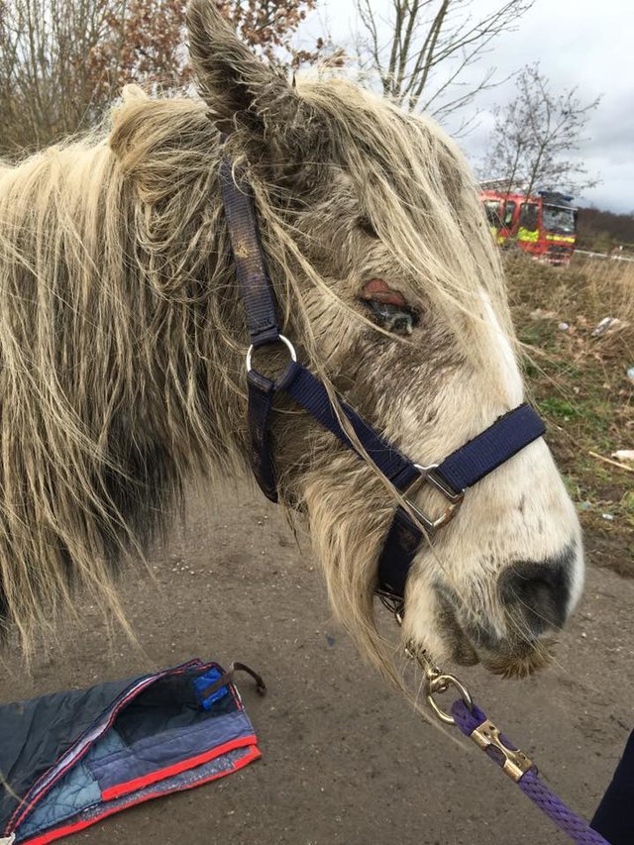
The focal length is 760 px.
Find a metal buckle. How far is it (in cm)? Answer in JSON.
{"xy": [505, 753], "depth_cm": 59.3}
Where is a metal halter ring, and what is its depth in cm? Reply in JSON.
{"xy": [442, 488], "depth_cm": 57.4}
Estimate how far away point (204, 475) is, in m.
0.688
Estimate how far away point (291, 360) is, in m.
0.582
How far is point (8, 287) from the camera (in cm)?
59.4
